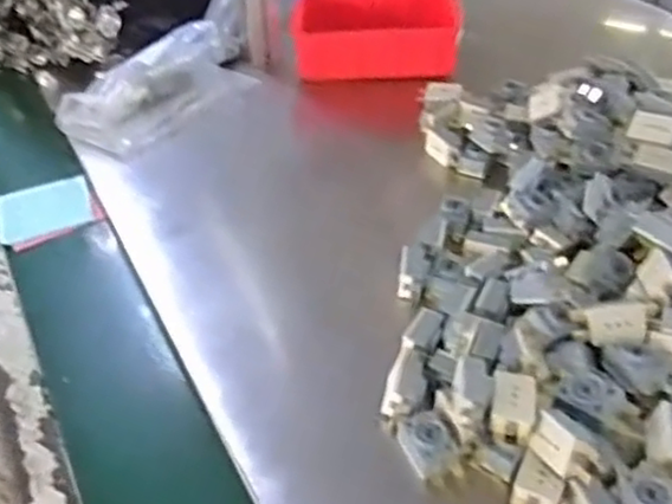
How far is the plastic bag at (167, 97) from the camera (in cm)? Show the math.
Opposite edges: (64, 135), (223, 42)
Physical size ≈ 21.3 cm
Size in the image = √((223 - 64)² + (135 - 42)²) = 184 px
Focal length ≈ 770 px
Depth = focal length × physical size / size in the image = 770 × 21.3 / 184 = 89.1 cm
